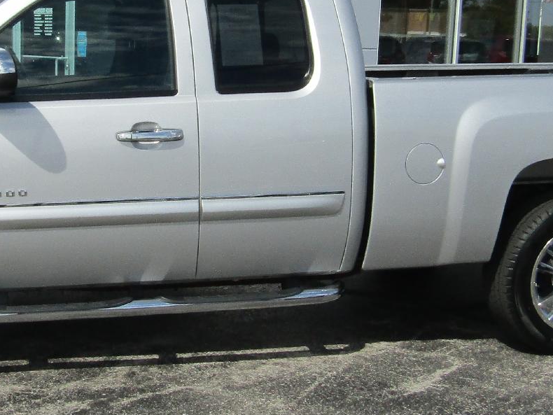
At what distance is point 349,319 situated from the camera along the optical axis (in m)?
5.87

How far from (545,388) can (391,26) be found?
20.9 feet

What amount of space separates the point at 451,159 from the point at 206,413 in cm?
173

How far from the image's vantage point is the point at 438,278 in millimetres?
6500

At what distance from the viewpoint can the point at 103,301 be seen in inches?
176

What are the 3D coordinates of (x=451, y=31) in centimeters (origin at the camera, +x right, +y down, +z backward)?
(201, -206, -1163)

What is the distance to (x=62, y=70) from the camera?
14.3ft

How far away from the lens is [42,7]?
4.38 m

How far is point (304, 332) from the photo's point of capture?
5551mm

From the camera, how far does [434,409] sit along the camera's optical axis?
4.48 meters

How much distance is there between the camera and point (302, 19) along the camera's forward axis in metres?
4.79

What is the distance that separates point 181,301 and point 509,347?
1951 mm

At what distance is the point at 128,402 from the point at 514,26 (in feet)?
32.7

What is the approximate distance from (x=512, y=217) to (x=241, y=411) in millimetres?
1906

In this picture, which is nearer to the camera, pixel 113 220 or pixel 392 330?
pixel 113 220

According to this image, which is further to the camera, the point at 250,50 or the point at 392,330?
the point at 392,330

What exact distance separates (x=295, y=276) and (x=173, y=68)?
47.8 inches

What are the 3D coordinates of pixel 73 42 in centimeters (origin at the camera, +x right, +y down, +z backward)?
(-94, -76, -440)

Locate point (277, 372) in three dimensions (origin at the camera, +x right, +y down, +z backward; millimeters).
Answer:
(-2, 815, -4833)

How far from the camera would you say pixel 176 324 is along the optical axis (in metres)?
5.56
